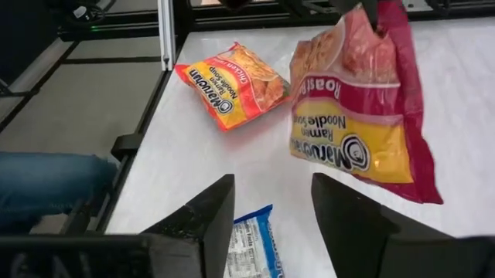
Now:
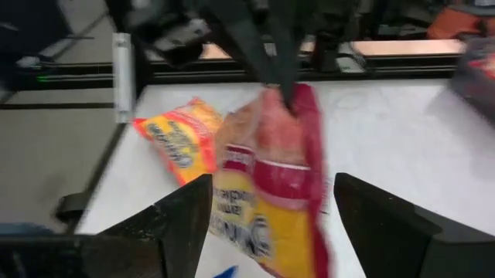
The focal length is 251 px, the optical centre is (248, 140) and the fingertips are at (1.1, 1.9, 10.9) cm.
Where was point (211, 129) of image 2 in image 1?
[250, 74]
